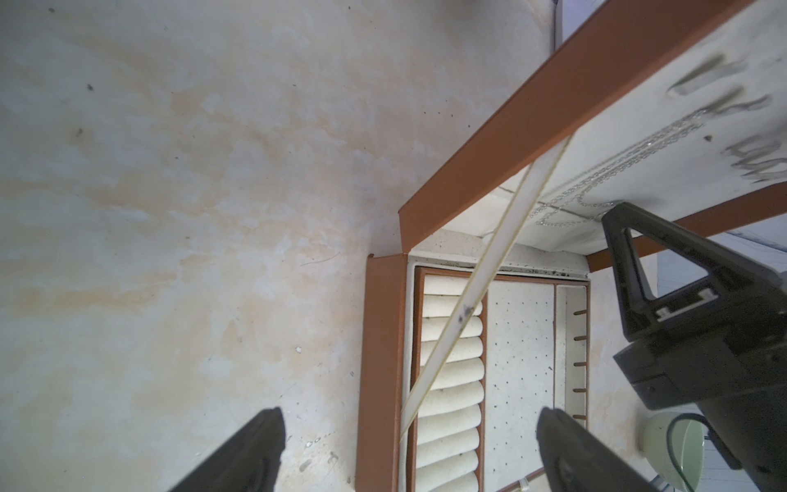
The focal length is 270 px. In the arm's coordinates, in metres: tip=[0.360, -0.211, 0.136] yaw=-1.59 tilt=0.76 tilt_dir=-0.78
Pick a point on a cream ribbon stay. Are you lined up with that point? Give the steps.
Cream ribbon stay: pixel (490, 277)
Where the gripper would land if it went straight down: (310, 345)
Offset right in the image ~ 0.044 m
Offset up in the image ~ 0.044 m
Image right, in the arm's axes = (cos(yaw), sin(yaw)) = (cos(-1.59), sin(-1.59)) = (-0.019, -1.000)
Image up, in the arm's axes = (-sin(yaw), cos(yaw)) = (1.000, -0.019)
Move = offset right * image right + offset up * image up = 0.044 * (-0.019, -1.000) + 0.044 * (1.000, -0.019) = (0.043, -0.045) m
New position = tip + move = (0.360, -0.211) + (0.043, -0.045) = (0.403, -0.256) m
Length of the move = sqrt(0.043**2 + (-0.045)**2) = 0.062 m
Lined up (within 0.02 m)? 0.062 >= 0.02, so no
